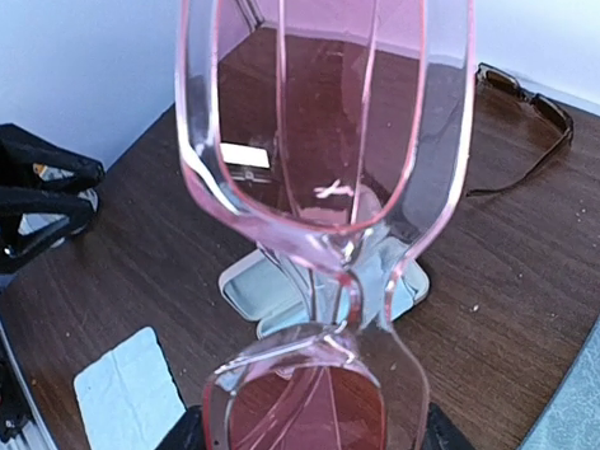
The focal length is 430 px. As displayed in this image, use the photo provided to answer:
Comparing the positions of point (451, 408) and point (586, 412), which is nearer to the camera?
point (586, 412)

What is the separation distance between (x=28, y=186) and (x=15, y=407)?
1.275 ft

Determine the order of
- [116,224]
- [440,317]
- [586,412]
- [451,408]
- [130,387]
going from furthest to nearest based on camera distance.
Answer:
[116,224] > [130,387] > [440,317] > [451,408] > [586,412]

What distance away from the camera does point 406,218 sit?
66 mm

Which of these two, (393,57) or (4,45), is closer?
(393,57)

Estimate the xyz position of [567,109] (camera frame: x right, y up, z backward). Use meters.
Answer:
(0.324, 0.134, -0.439)

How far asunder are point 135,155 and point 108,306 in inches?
10.58

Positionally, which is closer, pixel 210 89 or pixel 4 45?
pixel 210 89

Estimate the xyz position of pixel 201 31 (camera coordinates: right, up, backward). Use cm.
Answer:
(-1.5, 3.0, -6.1)

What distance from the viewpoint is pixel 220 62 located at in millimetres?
63

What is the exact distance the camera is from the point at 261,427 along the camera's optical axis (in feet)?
0.256

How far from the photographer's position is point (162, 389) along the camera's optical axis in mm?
420

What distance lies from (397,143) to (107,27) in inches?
27.95

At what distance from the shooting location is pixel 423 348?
1.190 feet

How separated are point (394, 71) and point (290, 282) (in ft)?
1.187

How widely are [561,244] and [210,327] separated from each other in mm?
367

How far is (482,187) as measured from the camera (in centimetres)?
42.8

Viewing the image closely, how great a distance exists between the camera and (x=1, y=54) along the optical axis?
499 mm

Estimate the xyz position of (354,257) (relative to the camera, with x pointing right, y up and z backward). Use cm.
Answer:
(0.8, -0.5, -6.7)

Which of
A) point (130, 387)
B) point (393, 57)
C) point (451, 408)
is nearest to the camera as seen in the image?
point (393, 57)

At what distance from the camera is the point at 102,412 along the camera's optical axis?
1.394 feet

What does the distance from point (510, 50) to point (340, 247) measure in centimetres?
54.1

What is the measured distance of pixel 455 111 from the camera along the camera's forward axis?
6.2 centimetres
